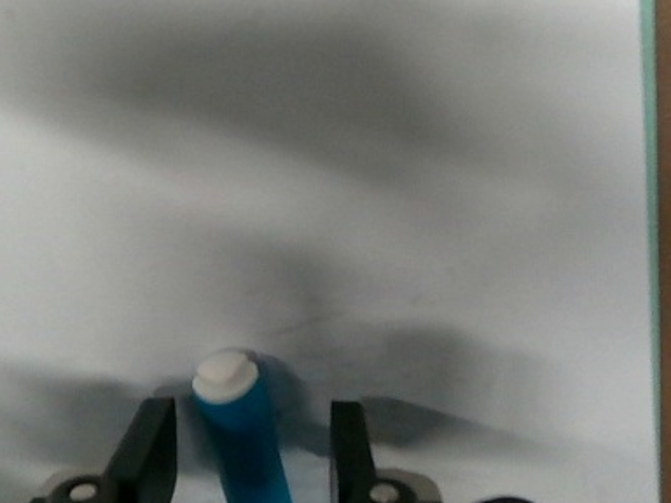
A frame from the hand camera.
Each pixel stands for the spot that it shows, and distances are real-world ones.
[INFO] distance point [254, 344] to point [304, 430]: 2.7 cm
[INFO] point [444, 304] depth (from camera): 15.8 cm
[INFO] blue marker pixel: [254, 481]
